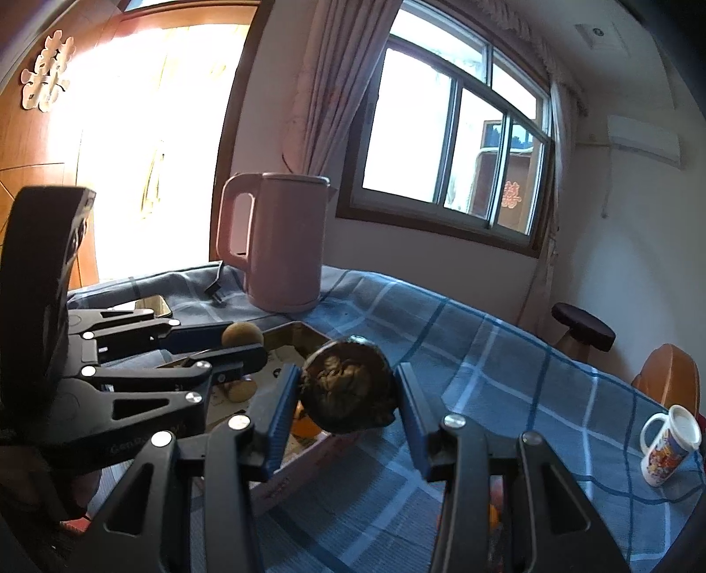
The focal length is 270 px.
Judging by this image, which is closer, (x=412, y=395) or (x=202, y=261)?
(x=412, y=395)

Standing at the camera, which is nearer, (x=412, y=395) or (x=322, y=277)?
(x=412, y=395)

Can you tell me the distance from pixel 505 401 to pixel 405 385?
29.1 centimetres

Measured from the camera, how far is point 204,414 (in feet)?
0.316

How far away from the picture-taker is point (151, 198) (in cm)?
92.8

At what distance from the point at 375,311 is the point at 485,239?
1.504m

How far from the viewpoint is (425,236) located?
1.409m

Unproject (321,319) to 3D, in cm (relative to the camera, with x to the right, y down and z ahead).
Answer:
(-3.7, 2.8, 43.6)

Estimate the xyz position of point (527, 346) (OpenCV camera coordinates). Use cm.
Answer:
(29.0, 7.1, 35.4)

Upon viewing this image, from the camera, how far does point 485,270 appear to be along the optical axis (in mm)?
1723

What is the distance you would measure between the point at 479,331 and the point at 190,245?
1186mm

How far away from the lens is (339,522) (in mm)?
149

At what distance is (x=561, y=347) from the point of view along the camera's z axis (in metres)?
1.564

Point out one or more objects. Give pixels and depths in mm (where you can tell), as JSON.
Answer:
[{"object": "dark wrinkled fruit", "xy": [349, 391], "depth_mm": 98}, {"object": "printed mug", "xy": [671, 445]}, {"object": "brown fruit", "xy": [242, 335], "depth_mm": 160}]

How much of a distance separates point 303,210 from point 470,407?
36.6cm

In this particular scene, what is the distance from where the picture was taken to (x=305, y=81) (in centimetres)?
79.1

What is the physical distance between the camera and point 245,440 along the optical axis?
0.231ft

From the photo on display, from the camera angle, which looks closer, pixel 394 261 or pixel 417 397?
pixel 417 397
